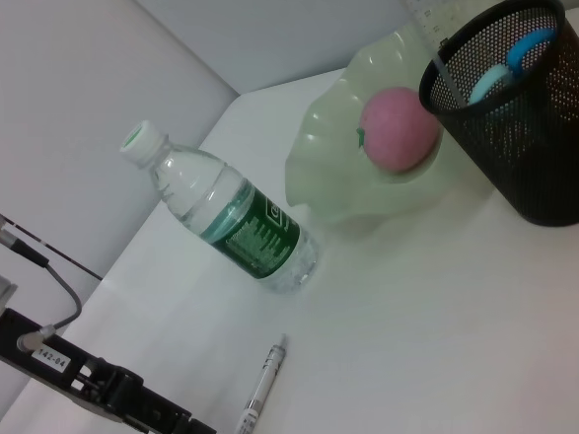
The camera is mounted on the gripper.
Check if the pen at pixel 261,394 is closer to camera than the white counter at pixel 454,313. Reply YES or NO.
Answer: NO.
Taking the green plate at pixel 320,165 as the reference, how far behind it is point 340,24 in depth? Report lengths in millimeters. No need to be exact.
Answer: Approx. 147 mm.
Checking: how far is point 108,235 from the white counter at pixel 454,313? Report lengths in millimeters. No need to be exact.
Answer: Approx. 640 mm.
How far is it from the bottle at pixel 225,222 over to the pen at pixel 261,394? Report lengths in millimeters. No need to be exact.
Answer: Approx. 128 mm.
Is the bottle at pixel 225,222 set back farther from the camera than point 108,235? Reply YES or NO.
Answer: NO.
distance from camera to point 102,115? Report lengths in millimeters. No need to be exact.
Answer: Approx. 853 mm.
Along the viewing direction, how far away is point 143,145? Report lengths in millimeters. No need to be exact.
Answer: Approx. 428 mm.
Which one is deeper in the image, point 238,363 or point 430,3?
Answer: Point 238,363.
